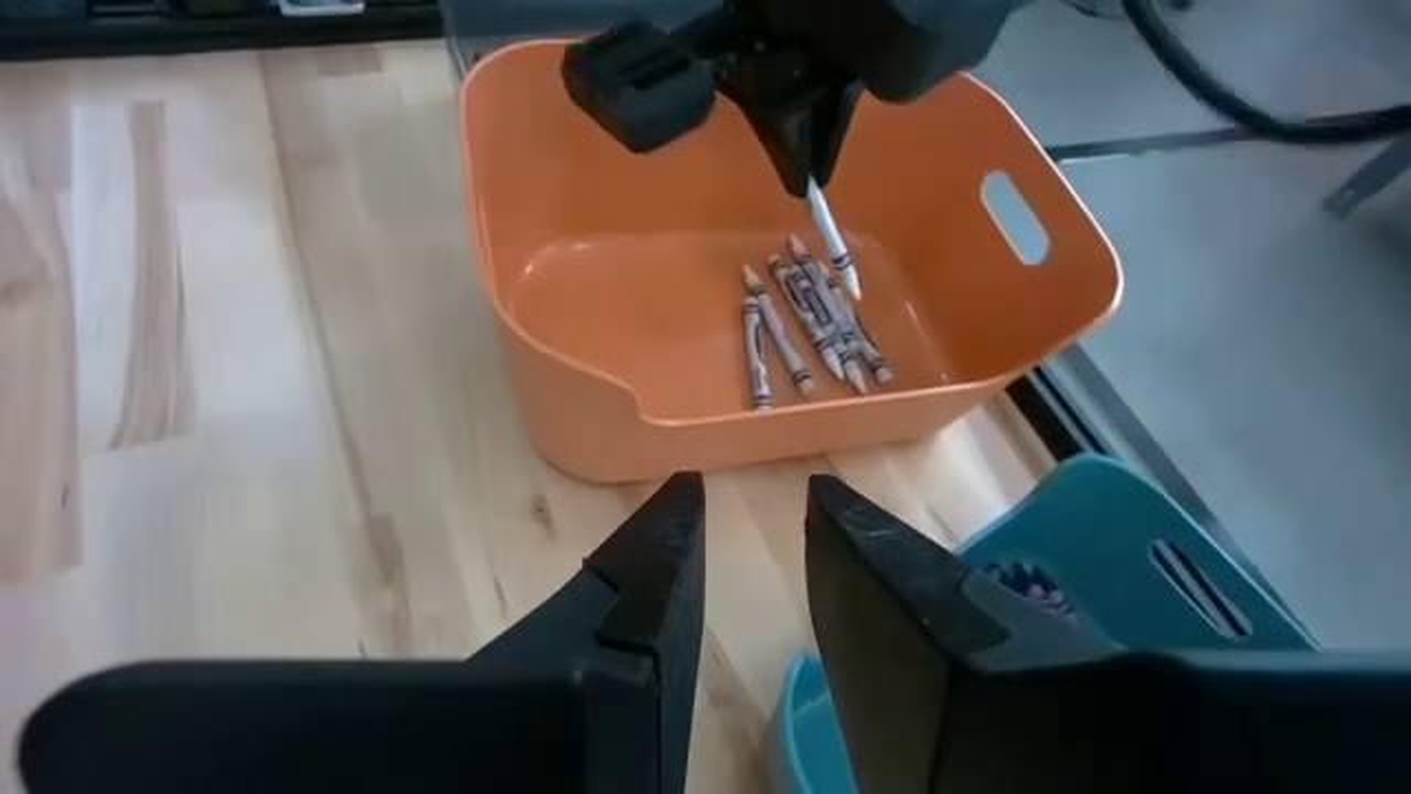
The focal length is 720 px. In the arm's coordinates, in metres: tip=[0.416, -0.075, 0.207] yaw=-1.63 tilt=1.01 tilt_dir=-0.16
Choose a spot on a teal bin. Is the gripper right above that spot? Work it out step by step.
Teal bin: at (1099, 550)
Spot straight below the gripper: (642, 764)
Offset right in the image: about 0.200 m
Offset up in the image: about 0.087 m
Image right, in the arm's axes = (cos(yaw), sin(yaw)) = (cos(-1.63), sin(-1.63)) = (-0.059, -0.998)
Image up, in the arm's axes = (-sin(yaw), cos(yaw)) = (0.998, -0.059)
Move = offset right * image right + offset up * image up = 0.200 * (-0.059, -0.998) + 0.087 * (0.998, -0.059) = (0.075, -0.205) m
Target = tip + move = (0.416, -0.075) + (0.075, -0.205) = (0.491, -0.280) m
Length of the move = sqrt(0.075^2 + (-0.205)^2) = 0.218 m
Lined up (within 0.02 m)? 0.218 >= 0.02, so no
